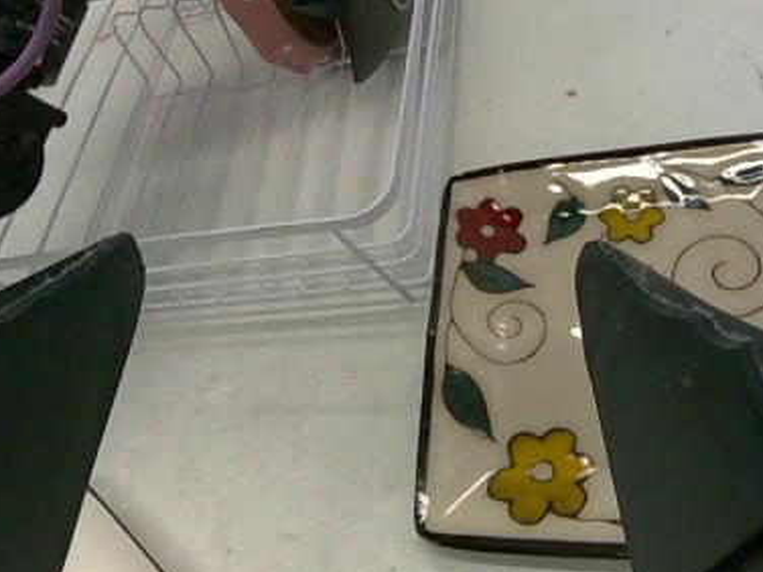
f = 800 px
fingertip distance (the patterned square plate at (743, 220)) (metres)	0.321
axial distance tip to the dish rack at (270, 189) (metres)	0.265
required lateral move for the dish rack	left
